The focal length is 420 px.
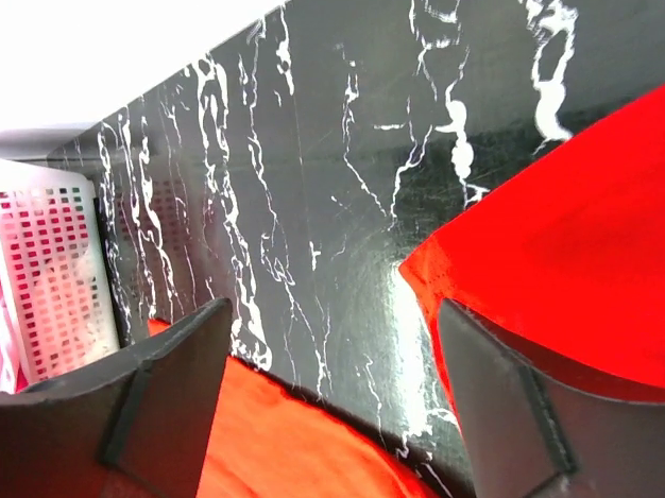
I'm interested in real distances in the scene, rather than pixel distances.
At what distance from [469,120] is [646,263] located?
0.074m

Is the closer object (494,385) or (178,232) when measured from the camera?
(494,385)

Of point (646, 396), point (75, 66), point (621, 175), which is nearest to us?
point (646, 396)

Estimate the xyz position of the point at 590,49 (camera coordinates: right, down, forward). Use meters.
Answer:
(0.077, -0.060, 0.122)

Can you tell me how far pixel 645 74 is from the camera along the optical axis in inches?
4.49

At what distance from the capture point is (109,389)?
7.1 centimetres

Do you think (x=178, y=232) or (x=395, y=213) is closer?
(x=395, y=213)

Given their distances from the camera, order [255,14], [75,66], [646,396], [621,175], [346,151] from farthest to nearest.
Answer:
[75,66]
[255,14]
[346,151]
[621,175]
[646,396]

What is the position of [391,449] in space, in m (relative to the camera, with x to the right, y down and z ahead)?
(0.031, 0.104, 0.213)

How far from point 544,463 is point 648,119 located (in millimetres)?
97

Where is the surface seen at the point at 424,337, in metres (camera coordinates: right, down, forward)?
(0.041, 0.039, 0.185)

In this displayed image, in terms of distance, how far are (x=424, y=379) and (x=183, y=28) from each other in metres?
0.231

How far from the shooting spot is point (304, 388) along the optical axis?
10.20 inches

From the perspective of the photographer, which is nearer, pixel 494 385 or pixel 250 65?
pixel 494 385

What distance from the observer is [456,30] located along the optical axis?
0.493 ft

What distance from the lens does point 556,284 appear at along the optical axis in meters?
0.137

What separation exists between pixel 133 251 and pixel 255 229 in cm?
23.4

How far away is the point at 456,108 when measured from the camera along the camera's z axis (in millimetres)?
156

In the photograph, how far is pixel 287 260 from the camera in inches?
9.77

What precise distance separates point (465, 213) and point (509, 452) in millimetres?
89

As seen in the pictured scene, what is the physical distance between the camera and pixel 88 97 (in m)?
0.354

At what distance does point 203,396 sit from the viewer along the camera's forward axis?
117 millimetres
